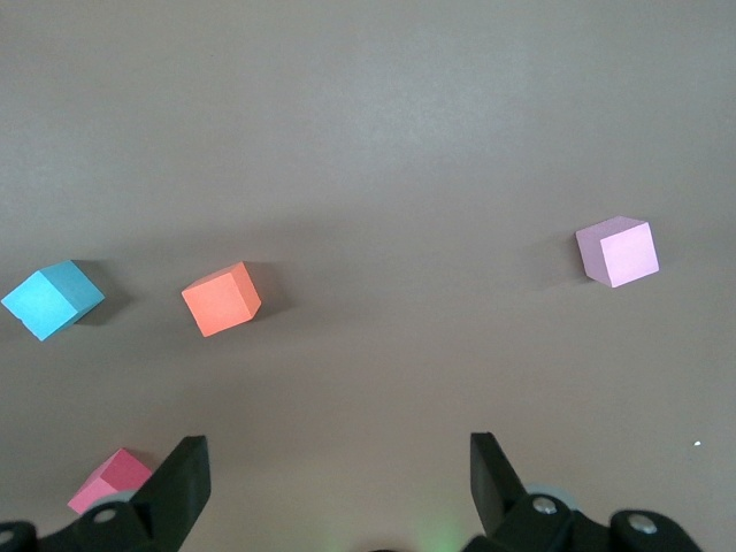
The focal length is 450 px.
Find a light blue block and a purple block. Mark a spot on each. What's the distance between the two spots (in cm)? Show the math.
Light blue block: at (58, 296), depth ≈ 48.8 cm
Purple block: at (616, 247), depth ≈ 50.6 cm
Offset in the image plane ≈ 63.0 cm
Depth offset = 50.6 − 48.8 = 1.8 cm
Total distance = √(offset in the image plane² + depth offset²) = √(63.0² + 1.8²) = 63.0 cm
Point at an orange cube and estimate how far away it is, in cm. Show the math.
Pixel: (223, 299)
Edge pixels: (192, 314), (253, 286)
Apparent size = √((253 − 192)² + (314 − 286)²) = 67 px
Physical size ≈ 7.5 cm
Distance from the camera = focal length × physical size / apparent size = 450 × 7.5 / 67 = 50.4 cm
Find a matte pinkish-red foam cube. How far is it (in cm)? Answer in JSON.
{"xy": [123, 472], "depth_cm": 57.7}
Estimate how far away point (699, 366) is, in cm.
61.6
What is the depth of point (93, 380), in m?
0.581
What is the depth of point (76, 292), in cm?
51.1
